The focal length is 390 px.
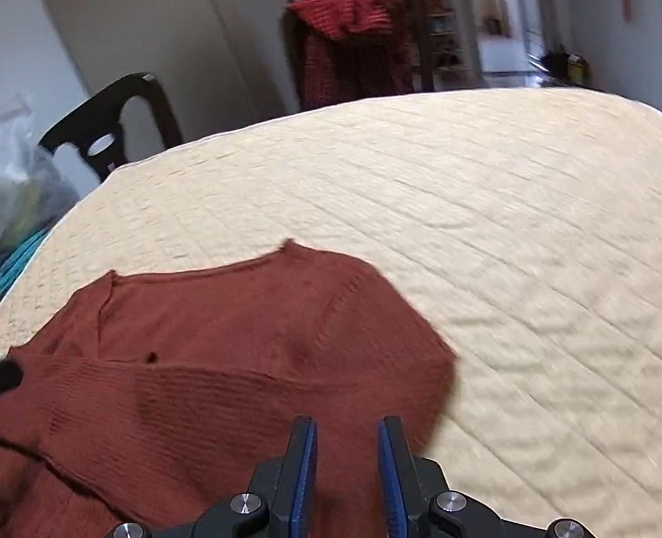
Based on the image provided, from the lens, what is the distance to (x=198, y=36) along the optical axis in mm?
859

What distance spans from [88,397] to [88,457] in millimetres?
47

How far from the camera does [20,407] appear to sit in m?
0.220

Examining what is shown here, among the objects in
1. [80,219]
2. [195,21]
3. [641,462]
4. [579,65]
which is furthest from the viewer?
[579,65]

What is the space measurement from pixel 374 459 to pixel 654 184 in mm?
277

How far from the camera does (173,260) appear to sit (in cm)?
30.8

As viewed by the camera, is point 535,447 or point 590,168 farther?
point 590,168

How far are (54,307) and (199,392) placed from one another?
0.988 ft

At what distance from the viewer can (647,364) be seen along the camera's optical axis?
12.5cm

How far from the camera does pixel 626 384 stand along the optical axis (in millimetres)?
123

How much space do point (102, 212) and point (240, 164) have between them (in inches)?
10.01

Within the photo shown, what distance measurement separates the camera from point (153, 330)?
0.784 ft

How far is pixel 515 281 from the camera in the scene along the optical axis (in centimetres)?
18.5

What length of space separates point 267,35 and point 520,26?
3194mm

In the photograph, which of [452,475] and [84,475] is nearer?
[452,475]

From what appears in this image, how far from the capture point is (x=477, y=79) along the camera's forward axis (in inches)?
102.26

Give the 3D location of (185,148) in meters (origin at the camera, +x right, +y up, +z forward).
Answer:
(-0.234, 0.202, 0.574)

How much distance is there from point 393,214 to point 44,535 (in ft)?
1.001

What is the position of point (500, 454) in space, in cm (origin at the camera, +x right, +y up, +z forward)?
(6.5, -6.9, 12.3)

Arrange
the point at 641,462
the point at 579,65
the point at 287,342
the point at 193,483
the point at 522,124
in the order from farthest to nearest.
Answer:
the point at 579,65 > the point at 522,124 > the point at 287,342 > the point at 193,483 > the point at 641,462

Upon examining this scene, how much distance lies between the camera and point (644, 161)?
232mm

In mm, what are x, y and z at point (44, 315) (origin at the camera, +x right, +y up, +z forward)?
(-320, -37, 340)

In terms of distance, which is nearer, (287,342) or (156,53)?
(287,342)
